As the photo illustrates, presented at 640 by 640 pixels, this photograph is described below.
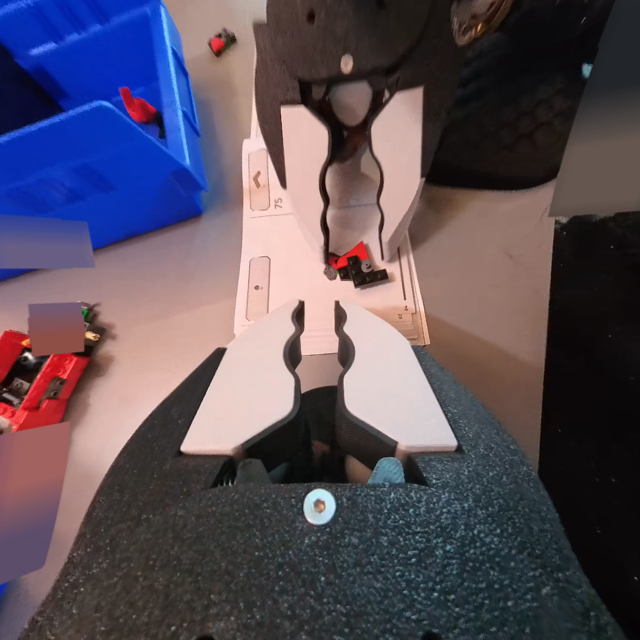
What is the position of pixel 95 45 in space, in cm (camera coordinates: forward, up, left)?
(25.4, 26.0, 21.2)

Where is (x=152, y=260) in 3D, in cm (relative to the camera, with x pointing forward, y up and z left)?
(23.2, 5.1, 14.5)

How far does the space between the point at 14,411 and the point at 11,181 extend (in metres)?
0.155

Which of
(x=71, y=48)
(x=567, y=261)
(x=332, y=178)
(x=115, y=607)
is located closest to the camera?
(x=115, y=607)

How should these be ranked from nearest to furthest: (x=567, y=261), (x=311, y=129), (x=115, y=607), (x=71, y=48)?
(x=115, y=607) → (x=311, y=129) → (x=567, y=261) → (x=71, y=48)

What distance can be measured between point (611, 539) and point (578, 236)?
17.5 cm

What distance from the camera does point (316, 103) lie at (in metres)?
0.151

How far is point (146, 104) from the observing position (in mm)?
262

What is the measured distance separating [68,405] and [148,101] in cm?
31.3

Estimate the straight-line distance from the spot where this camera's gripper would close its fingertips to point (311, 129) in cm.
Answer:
9.6

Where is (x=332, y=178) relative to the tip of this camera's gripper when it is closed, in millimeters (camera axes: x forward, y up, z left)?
(83, 111, -11)

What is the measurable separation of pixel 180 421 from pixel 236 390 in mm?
16

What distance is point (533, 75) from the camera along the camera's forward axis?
0.206 metres

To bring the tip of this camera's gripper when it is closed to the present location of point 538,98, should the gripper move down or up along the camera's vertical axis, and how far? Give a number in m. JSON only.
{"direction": "up", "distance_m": 0.156}

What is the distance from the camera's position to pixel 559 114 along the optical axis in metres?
0.194

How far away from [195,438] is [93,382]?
0.201 metres

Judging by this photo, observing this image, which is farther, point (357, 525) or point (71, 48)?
point (71, 48)

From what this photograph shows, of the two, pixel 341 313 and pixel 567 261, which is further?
pixel 567 261

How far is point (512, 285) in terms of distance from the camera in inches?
7.19

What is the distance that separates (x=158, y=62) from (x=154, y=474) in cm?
31.3

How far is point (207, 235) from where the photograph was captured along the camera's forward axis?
0.231m

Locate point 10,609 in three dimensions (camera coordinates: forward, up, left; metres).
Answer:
(0.167, -0.180, 0.192)

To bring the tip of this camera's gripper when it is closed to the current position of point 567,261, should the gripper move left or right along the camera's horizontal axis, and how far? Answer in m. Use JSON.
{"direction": "right", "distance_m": 0.167}

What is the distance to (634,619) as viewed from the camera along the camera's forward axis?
4.62 inches

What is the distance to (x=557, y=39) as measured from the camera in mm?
197

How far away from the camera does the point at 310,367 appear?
18.6cm

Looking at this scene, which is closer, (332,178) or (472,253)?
(472,253)
